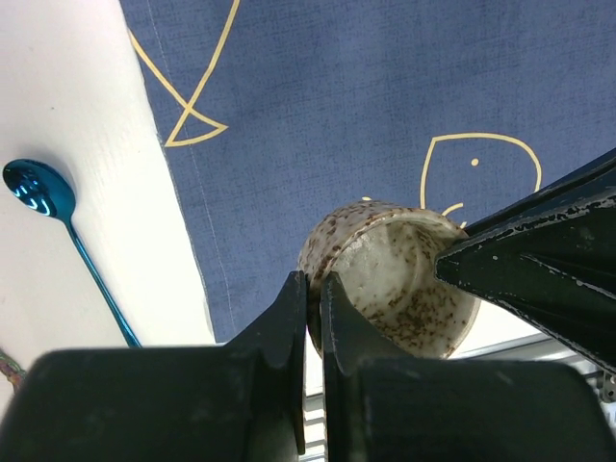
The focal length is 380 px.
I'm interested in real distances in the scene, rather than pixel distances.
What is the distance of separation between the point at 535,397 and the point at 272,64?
295 mm

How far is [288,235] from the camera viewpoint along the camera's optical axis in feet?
1.077

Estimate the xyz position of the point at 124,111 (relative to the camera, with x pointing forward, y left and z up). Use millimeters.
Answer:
(284, 143, 92)

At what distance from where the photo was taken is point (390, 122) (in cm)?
30.9

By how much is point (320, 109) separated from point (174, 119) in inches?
4.49

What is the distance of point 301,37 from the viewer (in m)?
0.282

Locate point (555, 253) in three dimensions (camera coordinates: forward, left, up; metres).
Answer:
(0.115, -0.075, -0.007)

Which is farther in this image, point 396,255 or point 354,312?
point 396,255

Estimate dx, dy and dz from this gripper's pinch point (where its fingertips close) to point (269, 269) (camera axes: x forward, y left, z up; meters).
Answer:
(0.185, 0.040, -0.014)

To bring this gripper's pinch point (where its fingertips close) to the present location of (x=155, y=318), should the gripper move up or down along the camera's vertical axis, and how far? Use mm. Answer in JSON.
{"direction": "down", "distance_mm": 59}

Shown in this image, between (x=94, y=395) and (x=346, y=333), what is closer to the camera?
(x=94, y=395)

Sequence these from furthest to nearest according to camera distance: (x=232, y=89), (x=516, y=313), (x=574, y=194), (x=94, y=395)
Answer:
1. (x=232, y=89)
2. (x=516, y=313)
3. (x=574, y=194)
4. (x=94, y=395)

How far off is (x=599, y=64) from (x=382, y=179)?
20.8 cm

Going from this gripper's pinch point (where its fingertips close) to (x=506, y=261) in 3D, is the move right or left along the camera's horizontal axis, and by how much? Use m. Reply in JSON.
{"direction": "right", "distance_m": 0.065}

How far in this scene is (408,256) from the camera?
0.170 m

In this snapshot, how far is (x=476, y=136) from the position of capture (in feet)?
1.057

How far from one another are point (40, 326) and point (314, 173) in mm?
275

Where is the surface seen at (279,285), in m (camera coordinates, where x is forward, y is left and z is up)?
(0.341, 0.030, -0.049)

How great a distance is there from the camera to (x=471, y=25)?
29.4 cm

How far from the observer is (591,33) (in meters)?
0.308

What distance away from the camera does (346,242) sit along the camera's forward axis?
128mm

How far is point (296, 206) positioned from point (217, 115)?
9.7 cm

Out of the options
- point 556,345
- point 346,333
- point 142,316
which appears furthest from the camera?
point 556,345

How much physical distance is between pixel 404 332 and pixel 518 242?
2.60 inches

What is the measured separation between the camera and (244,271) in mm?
332

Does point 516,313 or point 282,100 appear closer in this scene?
point 516,313

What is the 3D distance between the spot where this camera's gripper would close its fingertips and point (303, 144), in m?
0.181
